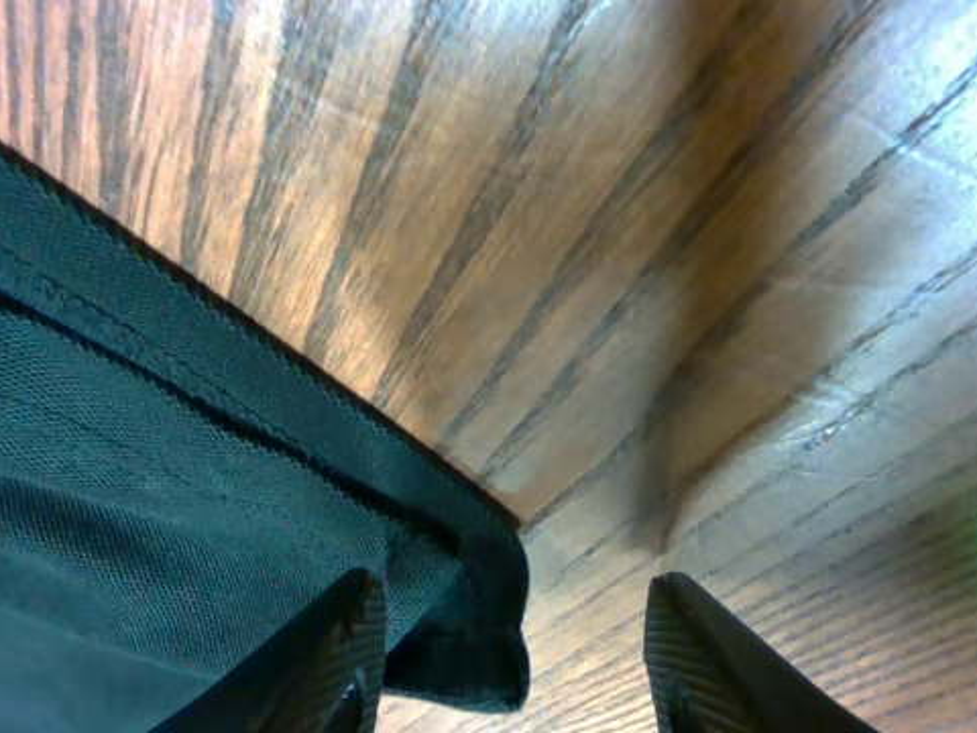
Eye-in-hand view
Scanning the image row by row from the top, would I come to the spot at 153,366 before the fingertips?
Yes
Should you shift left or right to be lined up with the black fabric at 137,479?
Left
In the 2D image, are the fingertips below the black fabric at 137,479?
Yes
